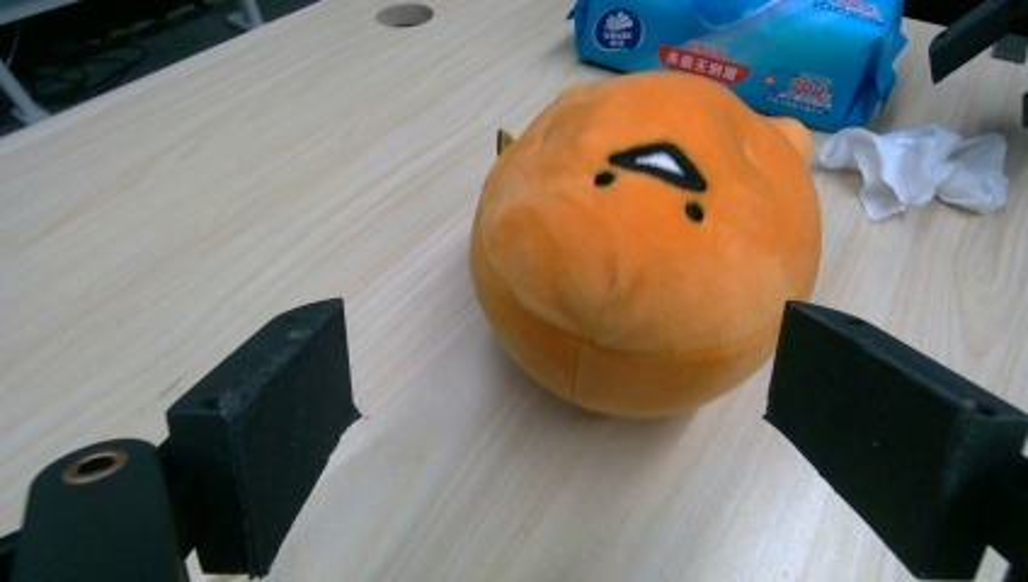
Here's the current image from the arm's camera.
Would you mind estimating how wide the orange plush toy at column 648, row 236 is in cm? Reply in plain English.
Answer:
Measured across, the orange plush toy at column 648, row 236 comes to 11.2 cm.
